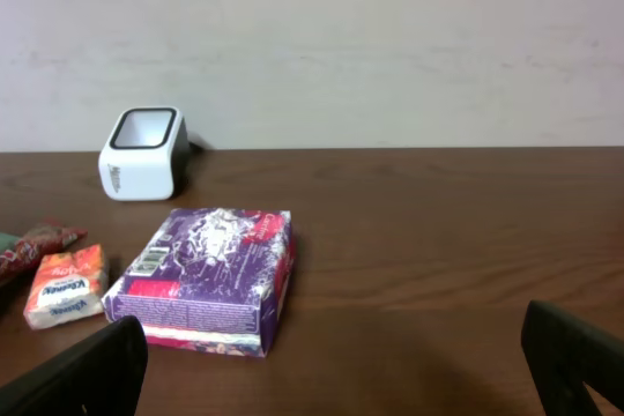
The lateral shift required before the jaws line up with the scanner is 0.220 m left.
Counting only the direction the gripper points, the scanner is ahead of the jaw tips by 0.359 m.
